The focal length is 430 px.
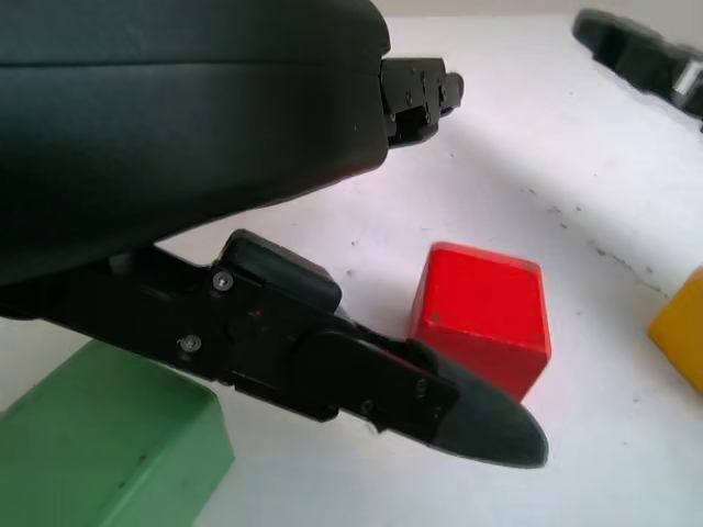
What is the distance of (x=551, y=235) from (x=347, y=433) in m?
0.192

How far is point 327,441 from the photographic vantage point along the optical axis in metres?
0.168

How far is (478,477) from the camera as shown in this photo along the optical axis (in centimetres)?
16.3

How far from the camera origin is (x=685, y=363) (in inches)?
7.92

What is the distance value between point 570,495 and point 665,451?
1.99 inches

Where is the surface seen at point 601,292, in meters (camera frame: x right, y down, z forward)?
(0.143, 0.019, 0.246)

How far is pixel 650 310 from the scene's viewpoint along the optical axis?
0.783 ft

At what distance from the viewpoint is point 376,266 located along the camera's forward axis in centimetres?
24.7

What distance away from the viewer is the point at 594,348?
21.4cm

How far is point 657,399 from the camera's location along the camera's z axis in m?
0.196

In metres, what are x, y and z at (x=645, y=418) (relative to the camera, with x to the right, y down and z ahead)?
(0.129, 0.071, 0.188)

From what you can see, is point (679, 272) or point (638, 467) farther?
point (679, 272)

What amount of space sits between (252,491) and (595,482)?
0.131 m

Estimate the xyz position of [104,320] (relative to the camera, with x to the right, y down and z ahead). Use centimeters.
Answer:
(-4.2, 1.1, 7.4)

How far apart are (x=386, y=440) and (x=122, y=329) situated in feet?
0.408

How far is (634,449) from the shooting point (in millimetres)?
177

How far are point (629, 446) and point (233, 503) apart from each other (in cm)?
16.0

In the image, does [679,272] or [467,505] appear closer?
[467,505]

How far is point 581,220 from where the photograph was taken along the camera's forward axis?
297 mm

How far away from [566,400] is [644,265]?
0.130 metres
